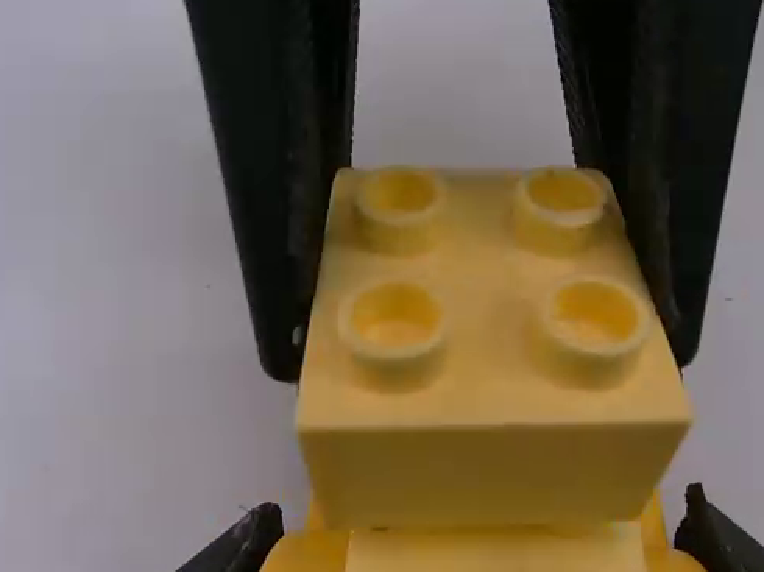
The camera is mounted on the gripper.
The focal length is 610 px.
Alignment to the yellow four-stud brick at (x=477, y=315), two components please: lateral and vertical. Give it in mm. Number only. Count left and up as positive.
(-1, +48)
